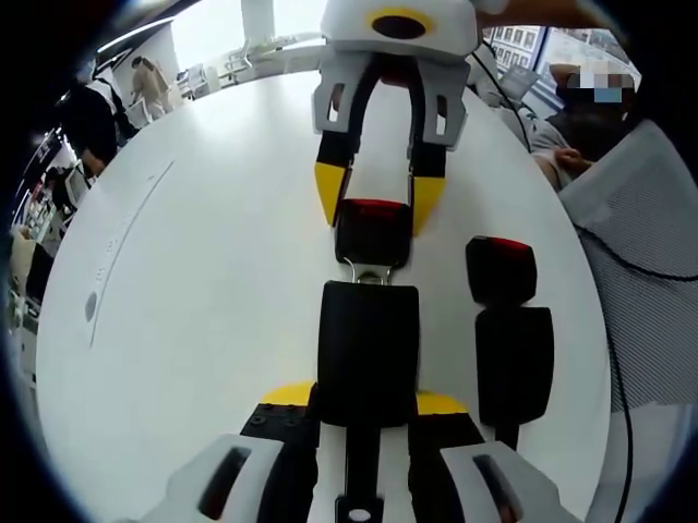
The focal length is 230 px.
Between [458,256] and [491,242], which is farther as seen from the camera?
[458,256]

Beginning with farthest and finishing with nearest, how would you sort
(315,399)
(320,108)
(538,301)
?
(538,301) > (320,108) > (315,399)

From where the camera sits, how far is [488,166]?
0.734ft

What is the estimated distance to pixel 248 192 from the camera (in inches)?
7.51

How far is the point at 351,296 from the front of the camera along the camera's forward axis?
0.368 ft

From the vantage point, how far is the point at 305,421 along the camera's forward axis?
71 millimetres

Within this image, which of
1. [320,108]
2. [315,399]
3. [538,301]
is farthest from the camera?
[538,301]

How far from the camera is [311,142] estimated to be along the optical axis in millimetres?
227

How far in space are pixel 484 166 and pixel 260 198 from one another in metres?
0.250

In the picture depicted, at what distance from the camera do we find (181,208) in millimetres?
185

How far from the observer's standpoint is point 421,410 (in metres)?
0.081

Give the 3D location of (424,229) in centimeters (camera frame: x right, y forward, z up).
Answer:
(5.0, 17.5, 3.9)

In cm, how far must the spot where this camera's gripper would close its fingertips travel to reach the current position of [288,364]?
5.0

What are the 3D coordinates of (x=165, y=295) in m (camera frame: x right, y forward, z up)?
(-0.165, 0.143, -0.014)

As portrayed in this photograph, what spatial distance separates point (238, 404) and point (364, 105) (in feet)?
0.702

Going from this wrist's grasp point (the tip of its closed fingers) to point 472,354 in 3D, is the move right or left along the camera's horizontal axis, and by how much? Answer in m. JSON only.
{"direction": "right", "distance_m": 0.070}

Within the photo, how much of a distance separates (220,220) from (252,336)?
0.372 ft

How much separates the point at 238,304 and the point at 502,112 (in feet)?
3.838

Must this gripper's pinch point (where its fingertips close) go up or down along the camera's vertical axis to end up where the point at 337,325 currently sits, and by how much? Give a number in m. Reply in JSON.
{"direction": "up", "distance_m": 0.037}

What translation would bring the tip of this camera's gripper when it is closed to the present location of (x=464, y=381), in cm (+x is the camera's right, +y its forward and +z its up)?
(6.2, 1.1, -0.7)

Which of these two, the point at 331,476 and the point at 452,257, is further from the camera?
the point at 452,257

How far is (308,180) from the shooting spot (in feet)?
0.645

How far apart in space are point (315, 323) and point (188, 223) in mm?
166

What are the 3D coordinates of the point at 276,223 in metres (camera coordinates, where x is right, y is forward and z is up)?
(-0.068, 0.174, 0.044)

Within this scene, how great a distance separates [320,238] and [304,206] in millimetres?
37

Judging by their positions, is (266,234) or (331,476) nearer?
(331,476)

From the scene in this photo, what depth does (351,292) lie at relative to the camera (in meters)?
0.113
